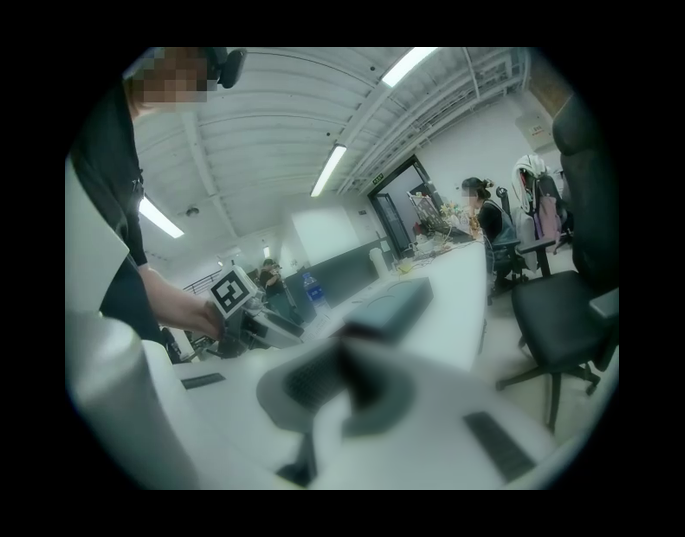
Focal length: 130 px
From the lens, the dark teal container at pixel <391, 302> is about 1.0ft away.
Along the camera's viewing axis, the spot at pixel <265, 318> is 0.7ft out.
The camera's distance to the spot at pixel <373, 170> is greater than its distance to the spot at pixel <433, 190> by 1.3ft.
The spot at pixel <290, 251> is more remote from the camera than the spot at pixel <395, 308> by 9.7ft.
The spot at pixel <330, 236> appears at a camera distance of 9.2ft.
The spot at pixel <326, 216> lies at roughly 9.4ft from the camera.
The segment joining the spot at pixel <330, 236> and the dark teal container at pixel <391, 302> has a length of 8.7ft.
